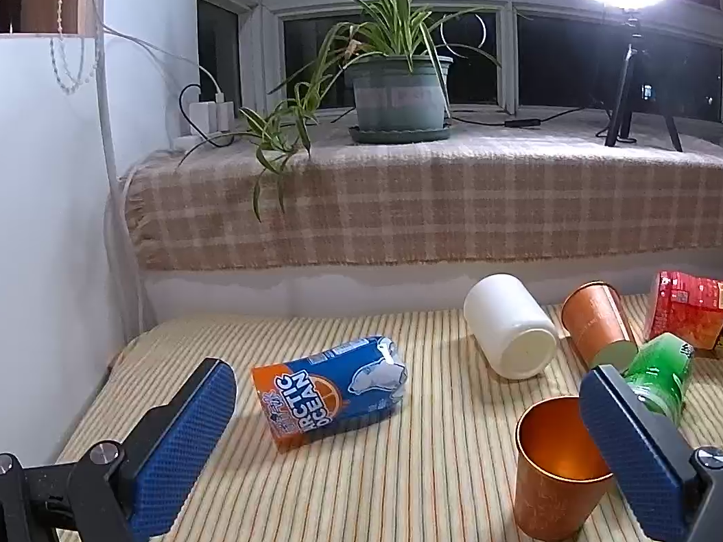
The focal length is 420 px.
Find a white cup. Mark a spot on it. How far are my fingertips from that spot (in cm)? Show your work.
Where the fingertips would meet: at (402, 356), depth ≈ 13.1 cm
White cup: at (512, 334), depth ≈ 35.7 cm
Forward = object depth − fingertip depth = 35.7 − 13.1 = 22.6 cm
Right of the fingertips ≈ 9.7 cm
Down from the fingertips ≈ 4.2 cm
Distance = √(forward² + right² + down²) = √(22.6² + 9.7² + 4.2²) = 24.9 cm
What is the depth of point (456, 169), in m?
0.464
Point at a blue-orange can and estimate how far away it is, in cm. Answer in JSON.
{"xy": [334, 392], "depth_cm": 31.2}
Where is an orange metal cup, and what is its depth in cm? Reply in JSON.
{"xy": [553, 481], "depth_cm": 18.5}
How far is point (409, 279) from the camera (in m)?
0.512
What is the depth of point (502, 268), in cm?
50.6
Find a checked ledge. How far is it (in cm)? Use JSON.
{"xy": [444, 204], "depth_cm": 47.8}
